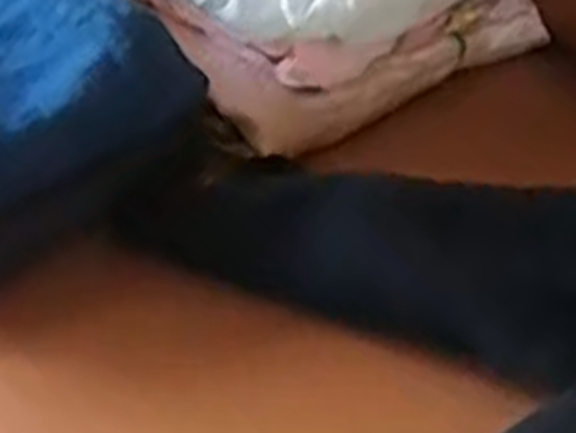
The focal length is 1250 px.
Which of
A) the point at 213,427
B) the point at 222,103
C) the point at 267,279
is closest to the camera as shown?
the point at 213,427

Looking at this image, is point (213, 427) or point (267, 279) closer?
point (213, 427)

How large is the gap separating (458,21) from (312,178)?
18.8cm

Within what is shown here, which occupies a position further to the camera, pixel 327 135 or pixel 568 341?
pixel 327 135

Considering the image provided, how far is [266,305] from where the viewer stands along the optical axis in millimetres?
641

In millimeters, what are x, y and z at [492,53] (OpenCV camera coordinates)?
(131, -104, 808)

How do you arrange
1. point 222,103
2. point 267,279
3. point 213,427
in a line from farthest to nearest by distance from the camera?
point 222,103
point 267,279
point 213,427

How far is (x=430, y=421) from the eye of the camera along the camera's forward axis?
60.1 cm

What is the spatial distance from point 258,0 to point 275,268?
0.503ft

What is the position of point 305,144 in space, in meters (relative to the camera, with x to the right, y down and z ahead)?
(0.010, -0.043, 0.741)

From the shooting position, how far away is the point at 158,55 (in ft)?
2.124

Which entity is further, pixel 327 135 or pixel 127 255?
pixel 327 135

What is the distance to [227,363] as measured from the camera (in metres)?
0.608

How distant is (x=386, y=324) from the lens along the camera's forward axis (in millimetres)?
642

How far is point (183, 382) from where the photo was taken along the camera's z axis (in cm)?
59.4

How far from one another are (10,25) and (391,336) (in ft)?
0.856

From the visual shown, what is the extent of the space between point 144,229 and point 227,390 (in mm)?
106

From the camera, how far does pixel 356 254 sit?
0.650m

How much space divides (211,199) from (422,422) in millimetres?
158

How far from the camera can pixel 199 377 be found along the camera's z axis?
59.8 centimetres

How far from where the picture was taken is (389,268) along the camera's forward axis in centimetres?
64.8

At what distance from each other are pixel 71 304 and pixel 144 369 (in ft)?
0.194

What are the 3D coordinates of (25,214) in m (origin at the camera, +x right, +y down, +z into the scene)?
(-0.134, -0.001, 0.631)
